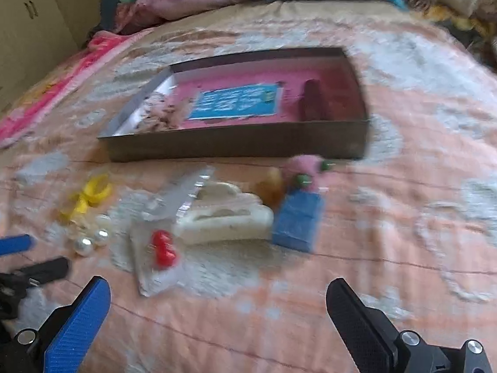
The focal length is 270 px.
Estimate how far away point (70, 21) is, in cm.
207.7
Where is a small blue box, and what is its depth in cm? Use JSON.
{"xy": [297, 220], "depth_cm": 18.2}
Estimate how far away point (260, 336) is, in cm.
15.8
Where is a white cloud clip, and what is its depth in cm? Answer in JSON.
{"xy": [225, 214], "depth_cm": 20.4}
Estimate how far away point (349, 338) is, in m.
0.083
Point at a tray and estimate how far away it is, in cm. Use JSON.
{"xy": [233, 144], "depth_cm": 25.2}
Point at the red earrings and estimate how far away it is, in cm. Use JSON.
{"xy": [163, 251], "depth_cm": 20.0}
